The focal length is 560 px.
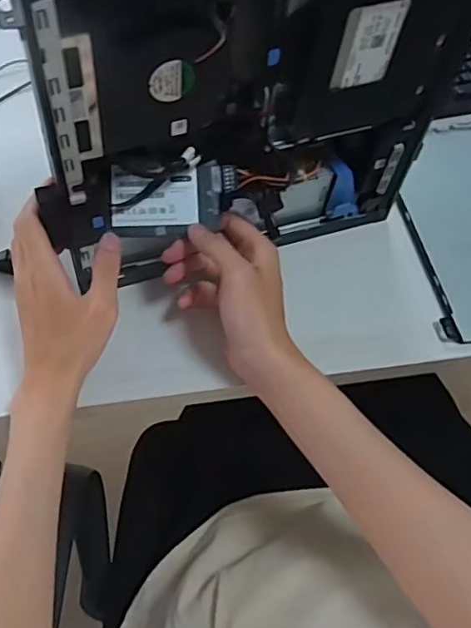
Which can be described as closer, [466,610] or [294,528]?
[466,610]

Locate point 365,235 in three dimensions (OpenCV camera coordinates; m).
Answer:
(0.126, -0.081, 0.576)

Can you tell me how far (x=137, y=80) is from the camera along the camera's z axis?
13.85 inches

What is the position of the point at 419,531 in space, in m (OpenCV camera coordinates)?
(0.115, 0.136, 0.407)

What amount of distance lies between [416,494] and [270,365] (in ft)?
0.401

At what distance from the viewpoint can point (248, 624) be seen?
47.2 centimetres

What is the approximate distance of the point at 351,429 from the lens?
1.377ft

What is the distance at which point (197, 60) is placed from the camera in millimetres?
359

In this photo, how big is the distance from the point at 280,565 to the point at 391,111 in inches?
14.90

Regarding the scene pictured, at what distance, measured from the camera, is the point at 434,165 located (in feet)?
2.232

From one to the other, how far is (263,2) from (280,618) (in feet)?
1.482

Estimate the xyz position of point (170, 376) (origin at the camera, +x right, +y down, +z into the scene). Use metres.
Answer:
(-0.059, 0.052, 0.499)

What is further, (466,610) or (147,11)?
(466,610)

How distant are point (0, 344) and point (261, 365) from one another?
22.5 centimetres

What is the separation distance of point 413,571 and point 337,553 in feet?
0.303

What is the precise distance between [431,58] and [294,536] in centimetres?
39.9

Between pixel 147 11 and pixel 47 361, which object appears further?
pixel 47 361

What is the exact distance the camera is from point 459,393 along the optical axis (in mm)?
1233

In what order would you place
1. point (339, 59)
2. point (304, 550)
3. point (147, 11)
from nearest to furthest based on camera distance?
point (147, 11) → point (339, 59) → point (304, 550)

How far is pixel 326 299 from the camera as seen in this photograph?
0.579m

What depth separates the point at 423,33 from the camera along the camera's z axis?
396 millimetres

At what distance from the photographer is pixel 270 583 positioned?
19.32 inches

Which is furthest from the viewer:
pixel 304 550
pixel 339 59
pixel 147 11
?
pixel 304 550
